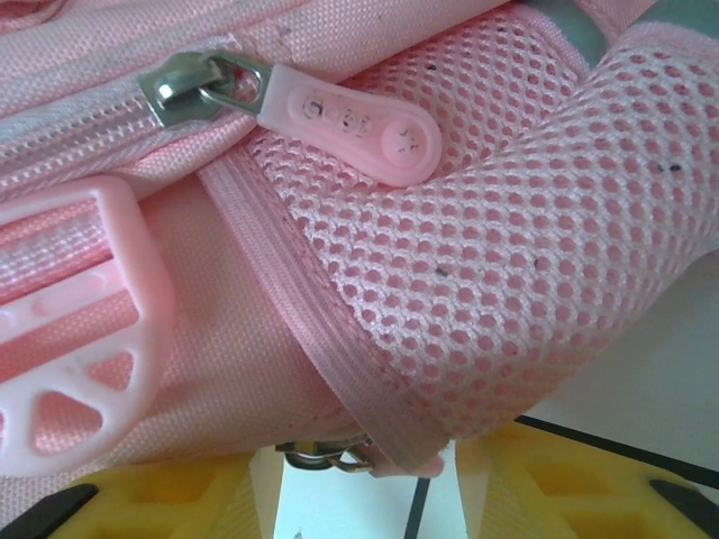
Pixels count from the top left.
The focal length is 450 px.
**Question:** What's the distance from my viewpoint to the pink plastic strap buckle at 79,326 (inches)? Answer in JSON.
**Answer:** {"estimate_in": 2.3}

**Question:** What's the distance from my viewpoint to the spot at pixel 517,375 (inches)? Answer in JSON.
**Answer:** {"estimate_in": 2.5}

**Question:** What's the distance from my viewpoint to the spot at pixel 503,469 (inches)? Answer in JSON.
**Answer:** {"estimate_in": 2.7}

